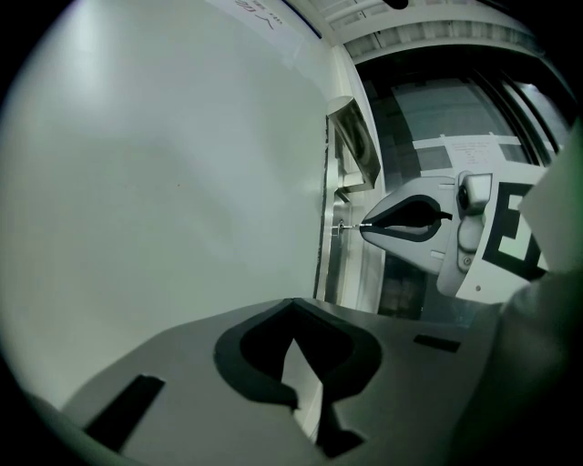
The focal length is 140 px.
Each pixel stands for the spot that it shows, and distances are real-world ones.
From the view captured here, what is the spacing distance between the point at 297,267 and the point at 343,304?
0.136 m

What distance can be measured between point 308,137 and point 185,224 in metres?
0.168

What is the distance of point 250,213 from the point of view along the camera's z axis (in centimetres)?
9.8

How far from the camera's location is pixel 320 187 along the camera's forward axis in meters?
0.174

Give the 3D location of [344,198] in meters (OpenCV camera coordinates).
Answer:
(0.079, -0.051, 0.197)

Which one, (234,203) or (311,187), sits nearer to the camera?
(234,203)

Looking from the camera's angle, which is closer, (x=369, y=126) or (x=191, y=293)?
(x=191, y=293)

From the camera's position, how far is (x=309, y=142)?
157mm

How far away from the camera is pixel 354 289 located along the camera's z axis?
8.20 inches

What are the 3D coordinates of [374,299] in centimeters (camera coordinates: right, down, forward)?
(17.0, 14.0, 24.3)

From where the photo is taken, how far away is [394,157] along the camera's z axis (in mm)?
929

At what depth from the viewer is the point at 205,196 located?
7.4 cm

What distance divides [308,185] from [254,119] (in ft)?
0.287

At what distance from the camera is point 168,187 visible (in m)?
0.058

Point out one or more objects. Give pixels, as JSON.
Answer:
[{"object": "white door", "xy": [164, 181]}]

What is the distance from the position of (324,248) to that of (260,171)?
0.116 meters

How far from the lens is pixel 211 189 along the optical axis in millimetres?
76
